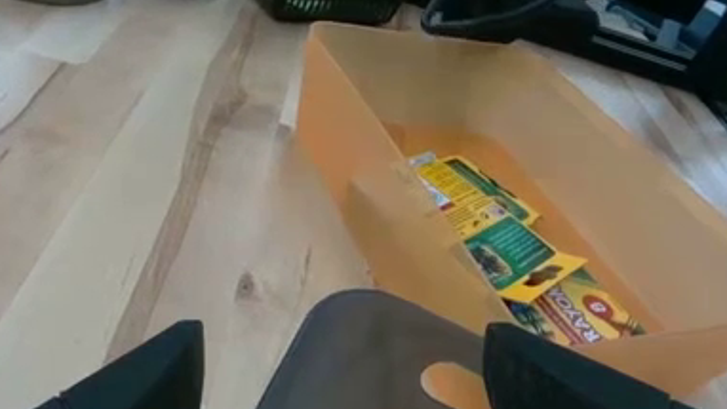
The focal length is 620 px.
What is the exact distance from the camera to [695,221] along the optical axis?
0.359 m

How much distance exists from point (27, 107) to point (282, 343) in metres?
0.206

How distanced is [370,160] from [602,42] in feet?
1.656

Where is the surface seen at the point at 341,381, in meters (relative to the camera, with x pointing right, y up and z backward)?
(-0.008, -0.058, -0.199)

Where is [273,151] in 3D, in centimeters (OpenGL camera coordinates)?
(-5.7, 3.3, -38.2)

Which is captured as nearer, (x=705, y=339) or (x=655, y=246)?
(x=705, y=339)

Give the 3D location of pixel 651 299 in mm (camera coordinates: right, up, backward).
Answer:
(165, -56, -375)

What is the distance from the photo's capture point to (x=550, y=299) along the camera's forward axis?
0.334 meters

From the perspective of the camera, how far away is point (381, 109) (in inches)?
17.50

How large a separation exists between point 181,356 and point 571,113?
398 millimetres

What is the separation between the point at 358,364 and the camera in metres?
0.196

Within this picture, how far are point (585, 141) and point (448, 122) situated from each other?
3.90 inches

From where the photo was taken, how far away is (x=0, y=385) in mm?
206

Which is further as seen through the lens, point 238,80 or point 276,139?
point 238,80

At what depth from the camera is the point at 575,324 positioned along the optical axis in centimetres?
32.6

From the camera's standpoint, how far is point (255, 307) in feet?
0.912

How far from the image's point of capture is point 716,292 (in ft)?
1.128

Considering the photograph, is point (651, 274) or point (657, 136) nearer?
point (651, 274)

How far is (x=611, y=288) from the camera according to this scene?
385 millimetres

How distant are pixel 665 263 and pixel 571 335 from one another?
91 millimetres

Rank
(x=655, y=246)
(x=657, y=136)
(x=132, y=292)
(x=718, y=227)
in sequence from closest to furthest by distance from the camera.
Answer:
(x=132, y=292)
(x=718, y=227)
(x=655, y=246)
(x=657, y=136)

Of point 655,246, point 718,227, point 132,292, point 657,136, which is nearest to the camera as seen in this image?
point 132,292

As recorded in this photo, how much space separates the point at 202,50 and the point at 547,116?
0.831ft
